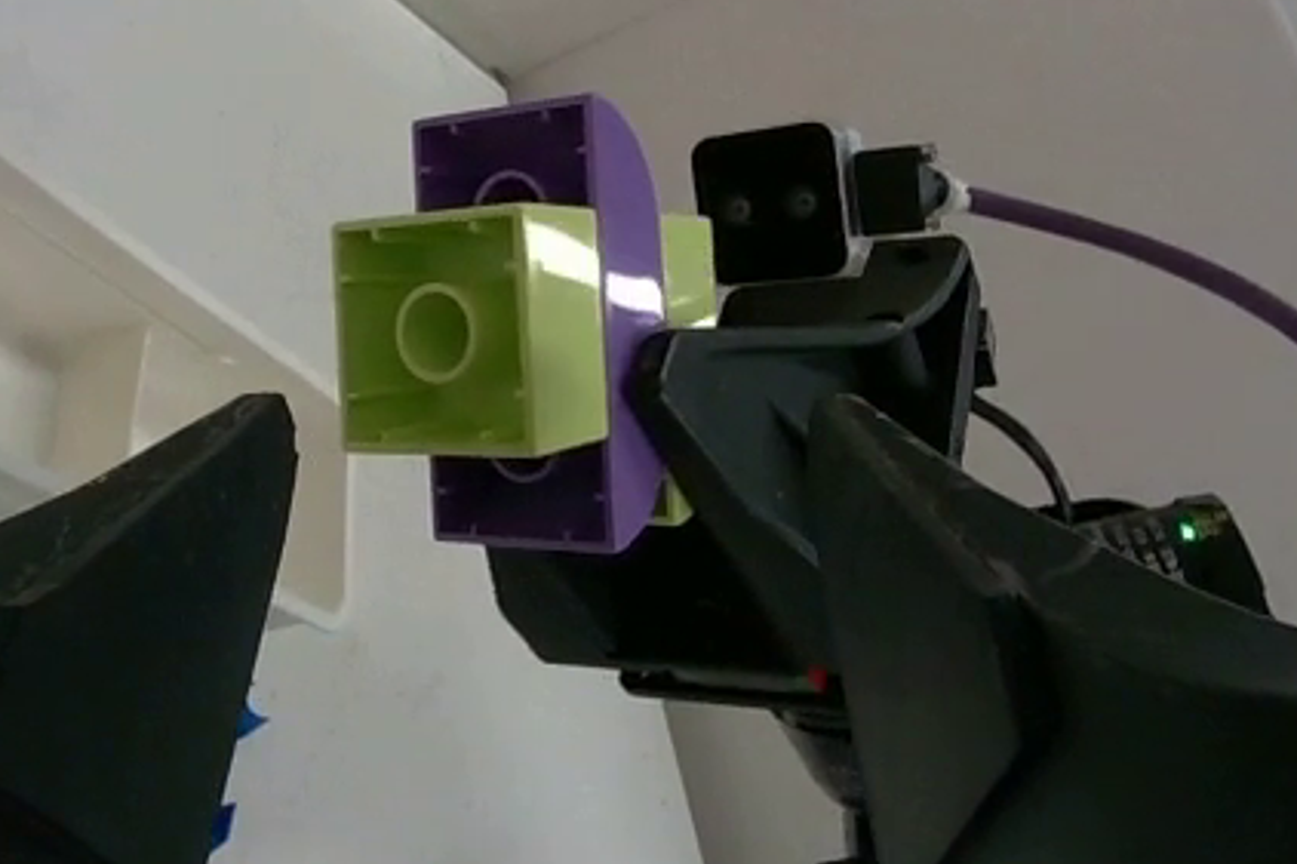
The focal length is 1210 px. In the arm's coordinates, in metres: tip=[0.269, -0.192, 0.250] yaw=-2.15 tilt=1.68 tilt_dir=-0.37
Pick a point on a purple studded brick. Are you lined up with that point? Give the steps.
Purple studded brick: pixel (567, 149)
Going straight down, the gripper lands at: (538, 429)
Gap right in the image ≈ -0.014 m, after correcting for the viewing angle (in raw pixels, the point is right of the landing spot)
Gap up in the image ≈ 0.039 m
Image right, in the arm's axes = (cos(yaw), sin(yaw)) = (cos(-2.15), sin(-2.15)) = (-0.547, -0.837)
Image up, in the arm's axes = (-sin(yaw), cos(yaw)) = (0.837, -0.547)
Move = gap right * image right + gap up * image up = -0.014 * (-0.547, -0.837) + 0.039 * (0.837, -0.547) = (0.040, -0.010) m
Goal = tip + move = (0.269, -0.192) + (0.040, -0.010) = (0.309, -0.202) m
Distance to move = sqrt(0.040^2 + (-0.010)^2) = 0.041 m
Lined up (within 0.02 m)? 0.041 >= 0.02, so no
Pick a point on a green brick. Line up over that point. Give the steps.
Green brick: pixel (471, 324)
Going straight down, the gripper lands at: (538, 429)
Gap right in the image ≈ -0.012 m
Gap up in the image ≈ 0.010 m
Image right, in the arm's axes = (cos(yaw), sin(yaw)) = (cos(-2.15), sin(-2.15)) = (-0.547, -0.837)
Image up, in the arm's axes = (-sin(yaw), cos(yaw)) = (0.837, -0.547)
Move = gap right * image right + gap up * image up = -0.012 * (-0.547, -0.837) + 0.010 * (0.837, -0.547) = (0.015, 0.005) m
Goal = tip + move = (0.269, -0.192) + (0.015, 0.005) = (0.284, -0.187) m
Distance to move = sqrt(0.015^2 + 0.005^2) = 0.016 m
Lined up to begin with (within 0.02 m)? 0.016 < 0.02, so yes
